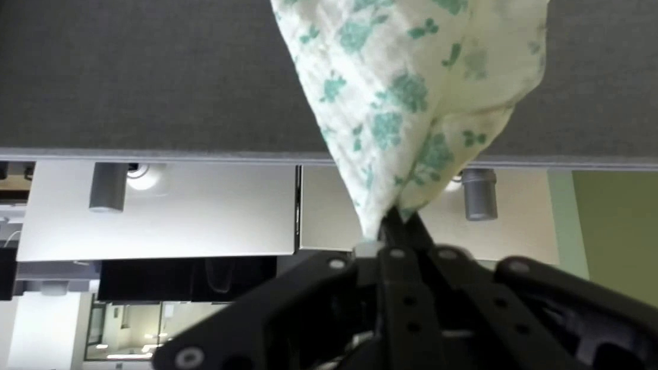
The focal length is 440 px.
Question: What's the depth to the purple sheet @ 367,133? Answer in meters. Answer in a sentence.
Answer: I can't tell, because I don't see any purple sheet.

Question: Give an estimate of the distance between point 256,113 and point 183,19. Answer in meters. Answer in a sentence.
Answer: The segment joining point 256,113 and point 183,19 has a length of 0.17 meters.

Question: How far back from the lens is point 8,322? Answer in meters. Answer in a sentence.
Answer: The distance between the camera and point 8,322 comes out to 3.32 meters.

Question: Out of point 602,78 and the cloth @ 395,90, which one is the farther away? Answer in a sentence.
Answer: Measured from the camera, the farther of point 602,78 and the cloth @ 395,90 is point 602,78.

